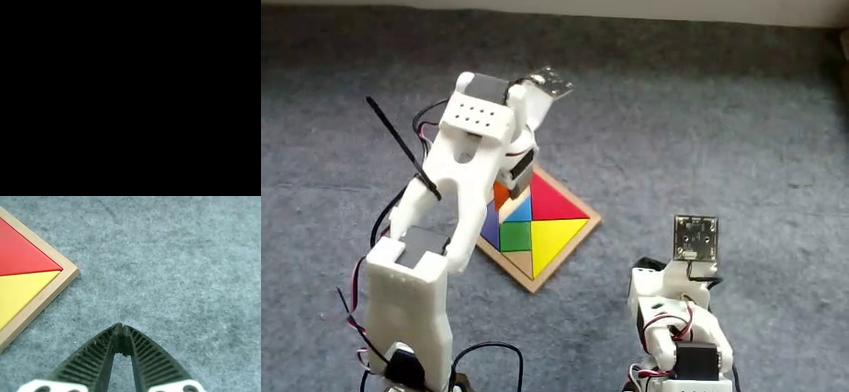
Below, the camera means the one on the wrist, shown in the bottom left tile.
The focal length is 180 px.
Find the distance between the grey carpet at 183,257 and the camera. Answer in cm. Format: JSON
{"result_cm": 17.3}
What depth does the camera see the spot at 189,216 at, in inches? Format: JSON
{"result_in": 7.5}
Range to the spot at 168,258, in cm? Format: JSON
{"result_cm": 17.4}
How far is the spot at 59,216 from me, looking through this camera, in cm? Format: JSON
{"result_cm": 19.7}
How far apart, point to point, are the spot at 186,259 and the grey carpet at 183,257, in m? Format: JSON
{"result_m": 0.003}
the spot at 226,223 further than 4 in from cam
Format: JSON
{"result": true}
